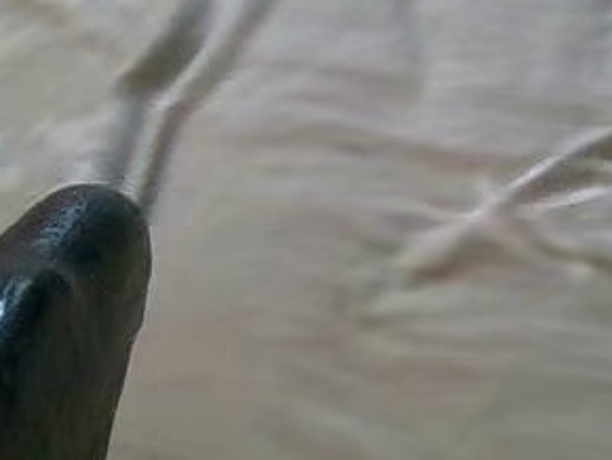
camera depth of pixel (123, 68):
22 in
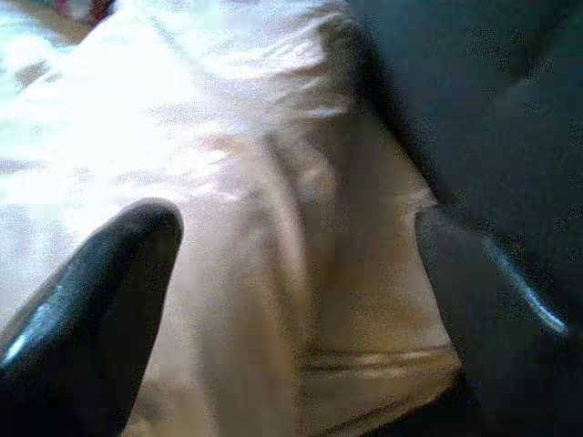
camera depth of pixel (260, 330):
9 in
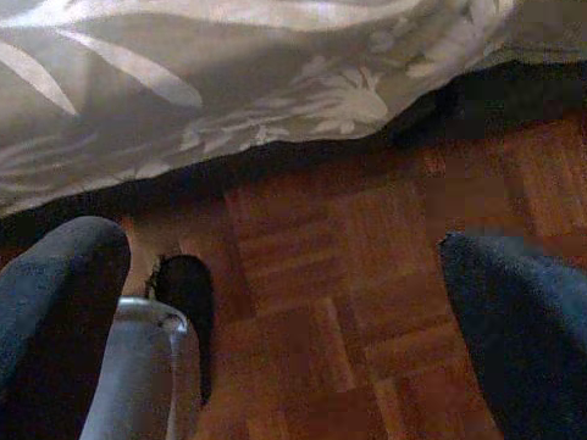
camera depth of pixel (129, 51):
10 in
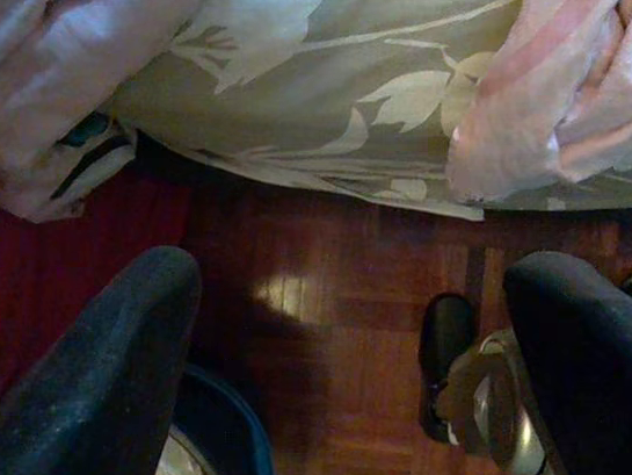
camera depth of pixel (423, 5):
9 in
